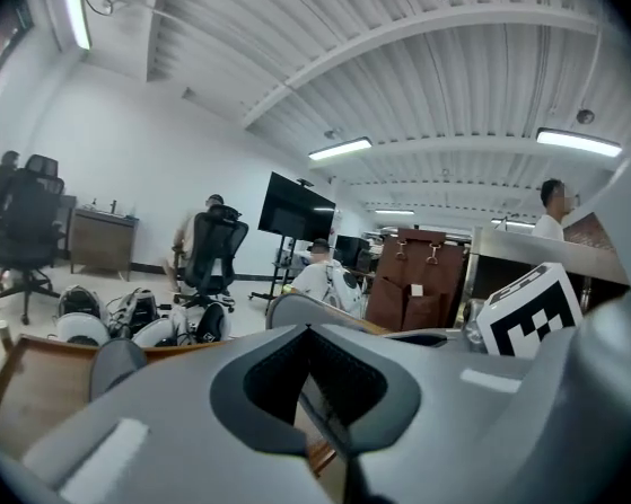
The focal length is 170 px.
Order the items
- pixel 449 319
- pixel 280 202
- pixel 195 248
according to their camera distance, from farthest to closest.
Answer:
pixel 280 202 > pixel 195 248 > pixel 449 319

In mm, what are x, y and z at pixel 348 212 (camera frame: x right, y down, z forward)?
(918, -1103, 4644)

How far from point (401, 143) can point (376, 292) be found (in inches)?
109.03

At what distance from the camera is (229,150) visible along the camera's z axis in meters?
2.331

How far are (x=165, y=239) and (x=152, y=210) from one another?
17.54 inches

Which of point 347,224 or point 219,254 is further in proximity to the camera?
point 347,224

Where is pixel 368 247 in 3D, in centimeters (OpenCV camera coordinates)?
(82.1, -6.7, 257.9)

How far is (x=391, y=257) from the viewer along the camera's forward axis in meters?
0.571

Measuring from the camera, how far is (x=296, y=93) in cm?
156.5

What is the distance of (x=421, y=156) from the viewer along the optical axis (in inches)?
96.15

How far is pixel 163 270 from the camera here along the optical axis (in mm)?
1944

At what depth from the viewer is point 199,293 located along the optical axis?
1.298 meters

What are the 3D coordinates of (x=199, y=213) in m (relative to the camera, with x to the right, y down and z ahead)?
(-0.940, -0.305, 1.194)

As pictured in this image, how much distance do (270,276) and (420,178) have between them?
12.421ft

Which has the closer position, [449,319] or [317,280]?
[449,319]

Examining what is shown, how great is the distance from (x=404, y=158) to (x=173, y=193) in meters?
3.813

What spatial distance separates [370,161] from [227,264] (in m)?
3.169

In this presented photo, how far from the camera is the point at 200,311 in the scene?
1390 millimetres

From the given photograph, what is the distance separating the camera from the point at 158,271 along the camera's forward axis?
74.25 inches

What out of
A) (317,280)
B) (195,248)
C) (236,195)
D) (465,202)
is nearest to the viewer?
(195,248)

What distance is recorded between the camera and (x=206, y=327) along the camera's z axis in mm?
1037

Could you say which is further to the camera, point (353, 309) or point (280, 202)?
point (280, 202)

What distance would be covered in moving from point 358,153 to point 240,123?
2.152 meters
